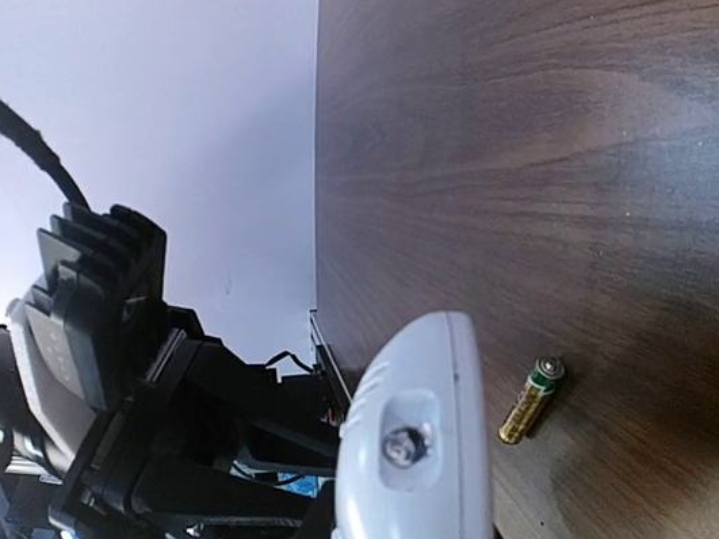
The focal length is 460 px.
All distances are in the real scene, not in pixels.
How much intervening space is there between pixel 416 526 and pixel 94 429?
13.2cm

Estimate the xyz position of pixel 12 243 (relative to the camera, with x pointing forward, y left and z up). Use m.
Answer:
(0.629, 0.591, 0.040)

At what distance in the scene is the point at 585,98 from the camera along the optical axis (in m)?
0.119

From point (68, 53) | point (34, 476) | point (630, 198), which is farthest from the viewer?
point (34, 476)

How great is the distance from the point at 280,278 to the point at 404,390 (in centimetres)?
69.6

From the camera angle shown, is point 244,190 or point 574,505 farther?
point 244,190

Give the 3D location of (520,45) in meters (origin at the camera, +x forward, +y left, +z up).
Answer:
(0.148, -0.059, 0.083)

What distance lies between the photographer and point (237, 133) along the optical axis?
0.666m

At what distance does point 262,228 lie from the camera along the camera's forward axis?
2.331ft

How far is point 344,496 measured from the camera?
52mm

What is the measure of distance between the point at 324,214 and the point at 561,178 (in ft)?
1.587

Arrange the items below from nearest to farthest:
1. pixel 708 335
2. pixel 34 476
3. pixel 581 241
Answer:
pixel 708 335 < pixel 581 241 < pixel 34 476

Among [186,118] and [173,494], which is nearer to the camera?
[173,494]

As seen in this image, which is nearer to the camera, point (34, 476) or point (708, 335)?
point (708, 335)

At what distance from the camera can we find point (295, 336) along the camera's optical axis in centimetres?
77.2

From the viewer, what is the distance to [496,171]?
0.175 metres

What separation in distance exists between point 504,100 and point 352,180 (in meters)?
0.270

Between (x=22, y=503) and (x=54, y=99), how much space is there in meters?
0.817

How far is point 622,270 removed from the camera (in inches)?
4.40

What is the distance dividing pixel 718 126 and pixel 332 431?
0.473 feet

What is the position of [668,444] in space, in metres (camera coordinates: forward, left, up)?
(0.094, -0.079, -0.046)

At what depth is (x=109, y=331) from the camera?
0.103m

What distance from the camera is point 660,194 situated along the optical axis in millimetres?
96
